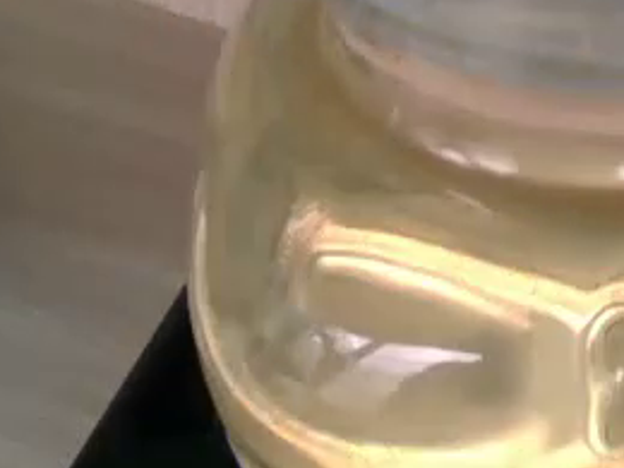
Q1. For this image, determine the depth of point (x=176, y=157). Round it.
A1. Roughly 22 inches.

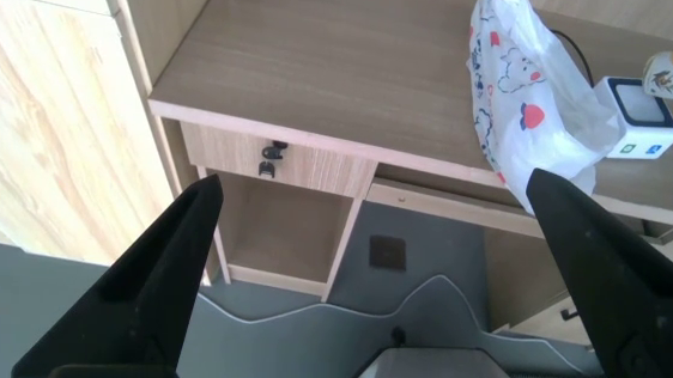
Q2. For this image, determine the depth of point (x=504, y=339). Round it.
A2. Roughly 44 inches.

